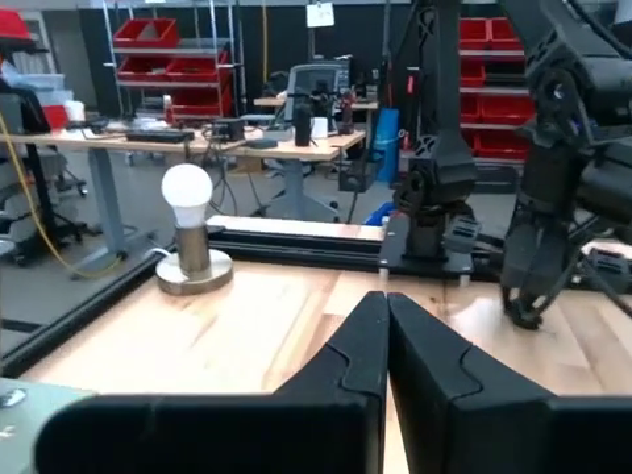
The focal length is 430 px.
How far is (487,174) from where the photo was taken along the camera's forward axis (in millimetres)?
3443

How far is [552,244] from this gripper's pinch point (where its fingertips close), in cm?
34.6

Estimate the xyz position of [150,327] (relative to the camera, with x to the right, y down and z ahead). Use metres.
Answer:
(-0.181, 0.100, 0.484)

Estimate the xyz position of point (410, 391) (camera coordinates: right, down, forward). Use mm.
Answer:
(17, 29, 77)

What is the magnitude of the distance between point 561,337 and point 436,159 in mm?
242

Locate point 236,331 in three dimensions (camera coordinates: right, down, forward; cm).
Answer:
(-8.6, 10.3, 47.2)

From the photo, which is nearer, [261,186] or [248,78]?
[261,186]

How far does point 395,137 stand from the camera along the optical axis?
3.45 meters

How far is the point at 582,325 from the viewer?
17.85 inches

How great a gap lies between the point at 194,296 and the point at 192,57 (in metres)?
4.33

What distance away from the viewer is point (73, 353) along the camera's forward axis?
44.3cm

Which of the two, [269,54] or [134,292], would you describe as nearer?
[134,292]

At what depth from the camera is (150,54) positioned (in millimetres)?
4468

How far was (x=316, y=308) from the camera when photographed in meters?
0.51

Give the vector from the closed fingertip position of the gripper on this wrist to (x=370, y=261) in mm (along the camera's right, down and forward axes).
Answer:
(59, 14, 485)

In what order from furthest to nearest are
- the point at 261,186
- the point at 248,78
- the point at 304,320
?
the point at 248,78, the point at 261,186, the point at 304,320

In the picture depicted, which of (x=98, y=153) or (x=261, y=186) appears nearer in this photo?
(x=98, y=153)

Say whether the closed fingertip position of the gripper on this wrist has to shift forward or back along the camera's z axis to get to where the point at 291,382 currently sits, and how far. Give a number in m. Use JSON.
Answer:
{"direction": "back", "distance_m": 0.044}

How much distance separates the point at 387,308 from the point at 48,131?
8.523 ft

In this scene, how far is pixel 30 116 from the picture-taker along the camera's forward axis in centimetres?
218.0

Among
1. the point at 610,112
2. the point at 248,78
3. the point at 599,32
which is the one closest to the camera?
the point at 610,112

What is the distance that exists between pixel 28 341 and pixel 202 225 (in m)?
0.22

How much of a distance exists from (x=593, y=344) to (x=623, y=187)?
0.19 meters

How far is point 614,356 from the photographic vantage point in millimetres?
403

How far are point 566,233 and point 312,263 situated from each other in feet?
1.10

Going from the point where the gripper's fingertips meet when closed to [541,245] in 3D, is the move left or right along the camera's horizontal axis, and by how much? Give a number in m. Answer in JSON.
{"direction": "right", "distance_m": 0.198}

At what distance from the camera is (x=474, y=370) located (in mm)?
63
